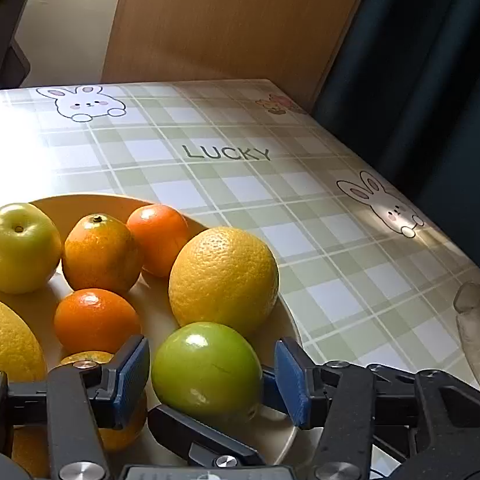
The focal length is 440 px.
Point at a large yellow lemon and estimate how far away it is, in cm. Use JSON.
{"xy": [223, 276], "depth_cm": 20.0}
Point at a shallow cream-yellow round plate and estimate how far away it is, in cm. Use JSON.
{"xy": [271, 433], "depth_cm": 18.2}
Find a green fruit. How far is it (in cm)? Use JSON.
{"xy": [16, 244], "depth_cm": 19.0}
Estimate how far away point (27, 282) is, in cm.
19.7
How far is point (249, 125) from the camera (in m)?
0.447
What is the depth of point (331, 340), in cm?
26.1
